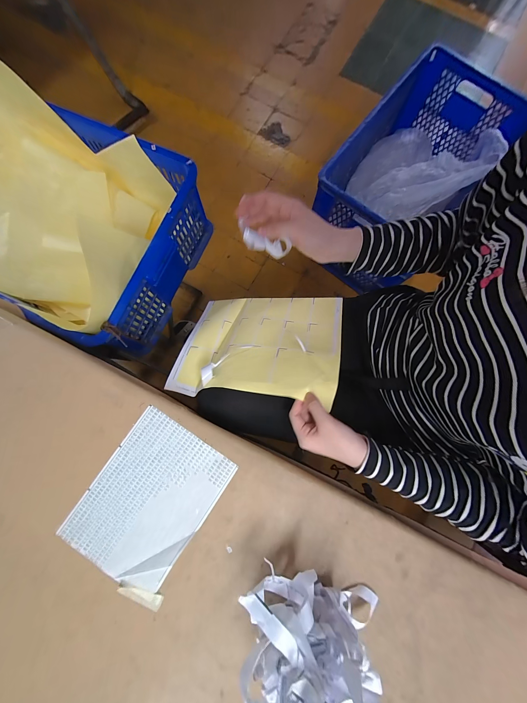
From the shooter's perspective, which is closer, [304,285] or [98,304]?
[98,304]

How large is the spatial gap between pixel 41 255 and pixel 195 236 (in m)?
0.355

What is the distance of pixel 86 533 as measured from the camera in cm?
31.9

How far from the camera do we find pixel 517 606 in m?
0.319

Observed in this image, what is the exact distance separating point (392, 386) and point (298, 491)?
8.94 inches

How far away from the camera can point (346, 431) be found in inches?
12.89

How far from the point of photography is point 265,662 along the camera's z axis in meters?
0.255

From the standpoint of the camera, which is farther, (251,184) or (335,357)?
(251,184)

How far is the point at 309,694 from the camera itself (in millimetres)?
215

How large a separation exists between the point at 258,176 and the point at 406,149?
2.324 feet

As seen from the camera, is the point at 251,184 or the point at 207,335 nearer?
the point at 207,335

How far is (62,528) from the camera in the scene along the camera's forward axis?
32.0cm

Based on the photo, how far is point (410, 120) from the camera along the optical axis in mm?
1059

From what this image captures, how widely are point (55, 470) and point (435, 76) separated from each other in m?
1.693

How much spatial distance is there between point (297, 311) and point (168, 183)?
0.408 m

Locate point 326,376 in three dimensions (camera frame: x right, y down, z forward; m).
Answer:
(0.102, 0.040, 0.392)

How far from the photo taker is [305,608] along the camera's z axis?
259 millimetres

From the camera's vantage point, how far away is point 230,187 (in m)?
1.296

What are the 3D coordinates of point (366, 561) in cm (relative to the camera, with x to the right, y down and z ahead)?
(14.1, 28.7, 33.0)

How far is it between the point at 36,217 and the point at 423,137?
1477 mm

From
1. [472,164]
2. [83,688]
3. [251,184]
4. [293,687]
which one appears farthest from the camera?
[251,184]

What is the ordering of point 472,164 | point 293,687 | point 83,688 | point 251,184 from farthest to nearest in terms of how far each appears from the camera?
point 251,184, point 472,164, point 83,688, point 293,687

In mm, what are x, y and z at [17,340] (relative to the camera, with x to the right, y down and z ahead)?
(-352, -15, 345)
